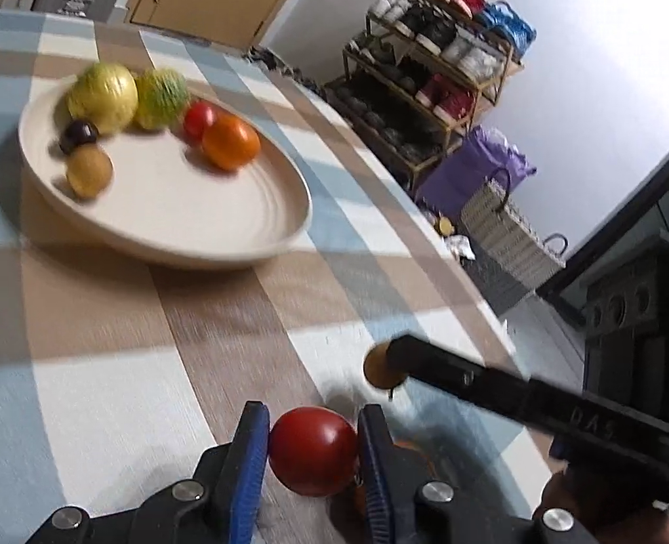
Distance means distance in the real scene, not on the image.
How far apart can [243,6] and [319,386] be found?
2.94 m

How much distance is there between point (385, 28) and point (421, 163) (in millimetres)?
765

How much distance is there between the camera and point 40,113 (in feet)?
0.70

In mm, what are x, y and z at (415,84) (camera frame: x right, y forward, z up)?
(403, 1815, 925)

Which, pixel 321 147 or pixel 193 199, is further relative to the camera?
pixel 321 147

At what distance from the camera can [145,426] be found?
0.15 metres

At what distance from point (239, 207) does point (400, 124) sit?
6.059ft

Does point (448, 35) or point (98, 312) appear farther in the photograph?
point (448, 35)

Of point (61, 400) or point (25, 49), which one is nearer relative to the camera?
point (61, 400)

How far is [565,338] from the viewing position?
251.5 cm

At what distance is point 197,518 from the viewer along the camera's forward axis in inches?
2.64

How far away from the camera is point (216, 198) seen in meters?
0.29

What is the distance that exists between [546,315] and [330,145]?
254.2 centimetres

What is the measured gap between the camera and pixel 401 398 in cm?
27.3

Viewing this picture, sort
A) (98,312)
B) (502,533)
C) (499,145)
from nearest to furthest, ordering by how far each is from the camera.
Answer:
(502,533), (98,312), (499,145)

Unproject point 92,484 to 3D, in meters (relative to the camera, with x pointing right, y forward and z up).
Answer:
(-0.096, 0.122, -0.082)

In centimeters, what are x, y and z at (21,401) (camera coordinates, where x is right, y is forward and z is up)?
(-13.0, 12.4, -5.1)

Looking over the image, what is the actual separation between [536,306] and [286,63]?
8.030ft

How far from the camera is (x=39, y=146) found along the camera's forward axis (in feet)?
0.69

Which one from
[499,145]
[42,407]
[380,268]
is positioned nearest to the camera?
[42,407]

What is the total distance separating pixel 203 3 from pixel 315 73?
931mm

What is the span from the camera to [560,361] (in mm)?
2278

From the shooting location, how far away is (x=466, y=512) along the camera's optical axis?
0.07 metres
